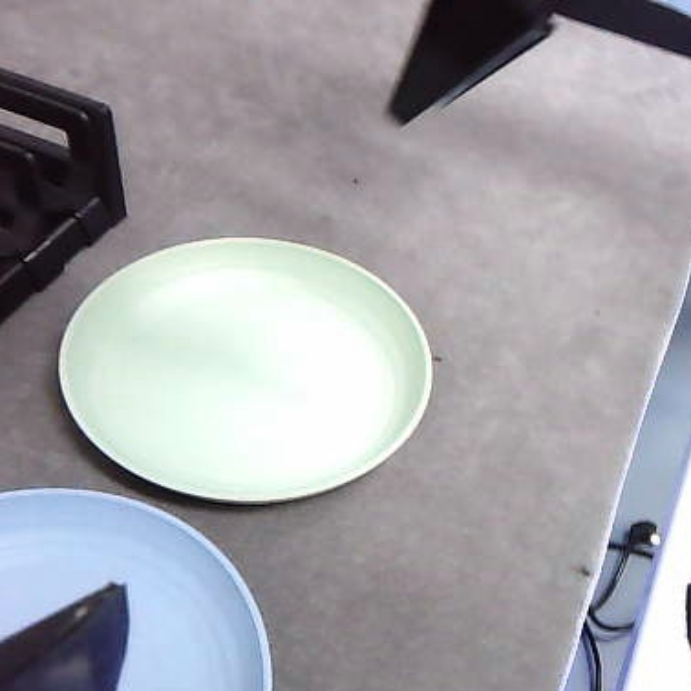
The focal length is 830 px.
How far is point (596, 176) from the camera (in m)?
0.662
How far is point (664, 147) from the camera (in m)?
0.707
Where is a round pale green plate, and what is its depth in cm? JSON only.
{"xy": [238, 370], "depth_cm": 47.8}
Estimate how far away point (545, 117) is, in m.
0.708
